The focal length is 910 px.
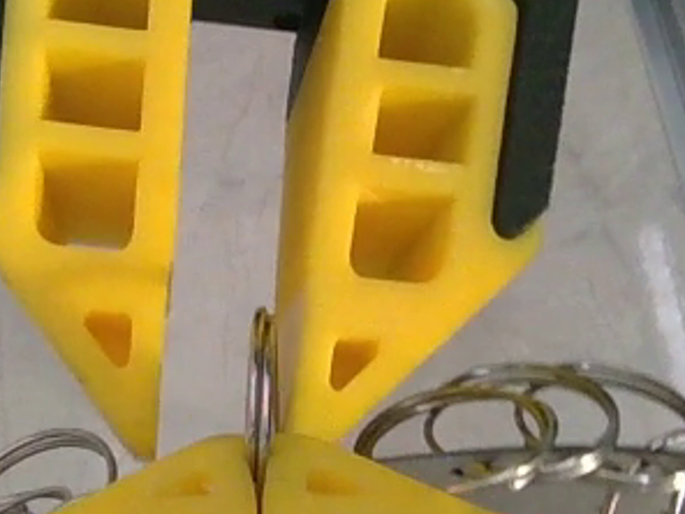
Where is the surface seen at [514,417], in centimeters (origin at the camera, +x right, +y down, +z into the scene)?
(5.7, 5.3, 32.1)

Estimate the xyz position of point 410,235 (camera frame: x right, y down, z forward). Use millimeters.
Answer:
(8, -3, 108)

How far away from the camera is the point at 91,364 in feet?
0.314

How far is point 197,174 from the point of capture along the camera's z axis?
1.222 feet

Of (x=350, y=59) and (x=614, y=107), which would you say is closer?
(x=350, y=59)

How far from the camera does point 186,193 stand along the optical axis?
369 mm

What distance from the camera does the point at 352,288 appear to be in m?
0.100

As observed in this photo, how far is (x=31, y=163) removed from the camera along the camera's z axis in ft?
0.302

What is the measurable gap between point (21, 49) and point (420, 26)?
4.5 cm

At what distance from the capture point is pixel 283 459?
86mm

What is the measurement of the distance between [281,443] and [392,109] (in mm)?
38

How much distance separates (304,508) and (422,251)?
0.126ft

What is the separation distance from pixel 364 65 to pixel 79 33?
31 mm

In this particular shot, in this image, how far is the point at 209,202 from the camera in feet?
1.203

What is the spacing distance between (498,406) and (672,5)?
0.635 ft

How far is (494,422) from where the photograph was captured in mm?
322

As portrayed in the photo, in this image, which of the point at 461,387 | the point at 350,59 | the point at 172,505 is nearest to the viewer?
the point at 172,505

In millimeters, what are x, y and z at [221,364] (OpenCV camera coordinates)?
(-45, 39, 337)

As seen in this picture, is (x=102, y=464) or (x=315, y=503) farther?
(x=102, y=464)

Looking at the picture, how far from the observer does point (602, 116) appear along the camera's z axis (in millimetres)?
372

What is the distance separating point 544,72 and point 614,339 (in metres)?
0.246

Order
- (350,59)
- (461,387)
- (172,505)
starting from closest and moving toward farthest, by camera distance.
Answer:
(172,505) → (350,59) → (461,387)

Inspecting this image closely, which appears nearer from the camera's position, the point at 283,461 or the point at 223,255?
the point at 283,461
